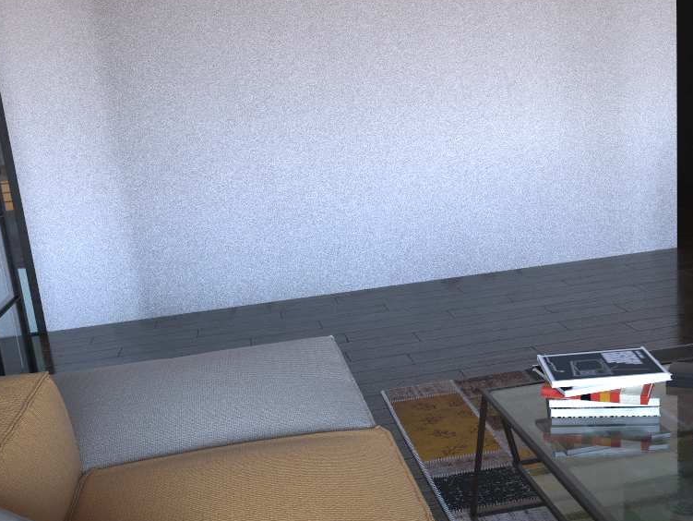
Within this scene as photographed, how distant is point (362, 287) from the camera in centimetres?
502

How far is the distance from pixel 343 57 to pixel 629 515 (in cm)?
369

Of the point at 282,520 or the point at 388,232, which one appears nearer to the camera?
the point at 282,520

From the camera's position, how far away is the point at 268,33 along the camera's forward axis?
465cm

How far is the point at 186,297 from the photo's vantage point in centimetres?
486

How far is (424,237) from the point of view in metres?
5.01

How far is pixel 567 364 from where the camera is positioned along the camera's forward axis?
1.99 meters

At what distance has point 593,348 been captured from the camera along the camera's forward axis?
3.57 meters

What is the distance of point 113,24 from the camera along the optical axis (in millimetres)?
4522

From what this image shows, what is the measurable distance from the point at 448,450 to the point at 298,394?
2.18ft

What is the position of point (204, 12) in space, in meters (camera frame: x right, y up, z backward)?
(-0.79, 1.37, -4.58)

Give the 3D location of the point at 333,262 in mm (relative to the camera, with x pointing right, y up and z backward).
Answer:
(-78, -15, -4960)

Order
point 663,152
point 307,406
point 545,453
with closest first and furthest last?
point 545,453 < point 307,406 < point 663,152

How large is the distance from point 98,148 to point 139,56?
1.84 feet

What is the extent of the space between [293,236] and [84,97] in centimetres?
141

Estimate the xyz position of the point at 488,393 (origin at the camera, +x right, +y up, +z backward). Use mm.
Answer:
(368, -343, -2109)

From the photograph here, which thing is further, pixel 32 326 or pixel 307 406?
pixel 32 326

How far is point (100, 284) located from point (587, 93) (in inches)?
123

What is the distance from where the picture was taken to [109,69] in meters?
4.56

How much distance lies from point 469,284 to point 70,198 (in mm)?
2360

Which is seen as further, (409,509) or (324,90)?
(324,90)

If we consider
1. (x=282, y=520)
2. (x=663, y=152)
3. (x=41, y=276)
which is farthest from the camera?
(x=663, y=152)

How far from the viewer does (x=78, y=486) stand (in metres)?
1.93
